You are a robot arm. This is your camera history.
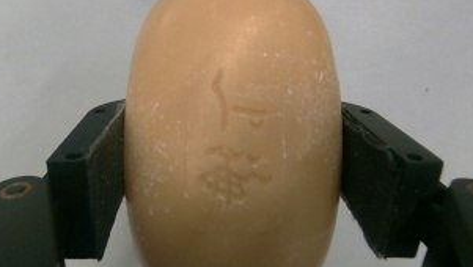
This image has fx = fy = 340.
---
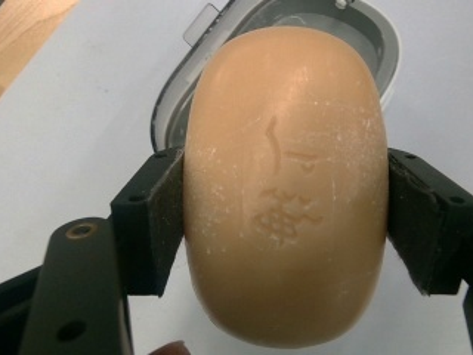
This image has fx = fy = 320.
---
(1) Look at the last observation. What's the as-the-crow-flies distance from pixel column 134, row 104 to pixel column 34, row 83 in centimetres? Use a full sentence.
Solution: The vector from pixel column 134, row 104 to pixel column 34, row 83 has a length of 6.8 cm.
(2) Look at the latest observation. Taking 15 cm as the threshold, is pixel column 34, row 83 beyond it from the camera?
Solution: Yes.
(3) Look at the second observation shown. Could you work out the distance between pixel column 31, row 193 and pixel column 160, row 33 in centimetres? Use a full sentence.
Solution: distance from pixel column 31, row 193 to pixel column 160, row 33 is roughly 13.0 cm
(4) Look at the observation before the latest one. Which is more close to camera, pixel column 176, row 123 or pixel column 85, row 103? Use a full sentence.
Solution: Of pixel column 176, row 123 and pixel column 85, row 103, the one in front from the camera's view is pixel column 176, row 123.
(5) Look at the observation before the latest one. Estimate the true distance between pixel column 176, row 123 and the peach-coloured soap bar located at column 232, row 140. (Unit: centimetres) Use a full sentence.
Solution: The peach-coloured soap bar located at column 232, row 140 lies at a distance from pixel column 176, row 123 of about 1.3 cm.
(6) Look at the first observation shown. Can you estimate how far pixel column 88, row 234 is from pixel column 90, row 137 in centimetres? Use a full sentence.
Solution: The direct distance between pixel column 90, row 137 and pixel column 88, row 234 works out to 2.2 cm.
